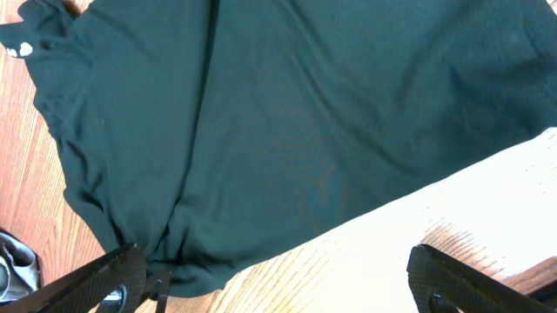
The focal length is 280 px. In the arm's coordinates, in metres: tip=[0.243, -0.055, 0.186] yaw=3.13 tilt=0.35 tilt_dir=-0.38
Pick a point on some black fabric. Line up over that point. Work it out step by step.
Black fabric: at (252, 117)
Where the gripper would land: (343, 134)
Error right in the picture ≈ -0.096 m
Error up in the picture ≈ 0.010 m
Picture right, in the arm's axes = (cos(yaw), sin(yaw)) = (cos(3.13), sin(3.13)) = (-1.000, 0.012)
Picture up, in the arm's axes = (-sin(yaw), cos(yaw)) = (-0.012, -1.000)
Move = error right × picture right + error up × picture up = -0.096 × (-1.000, 0.012) + 0.010 × (-0.012, -1.000) = (0.096, -0.011) m
New position = tip + move = (0.243, -0.055) + (0.096, -0.011) = (0.339, -0.066) m
Distance to move = √(0.096² + (-0.011)²) = 0.097 m
Lined up before the move (within 0.02 m)? 0.097 ≥ 0.02, so no
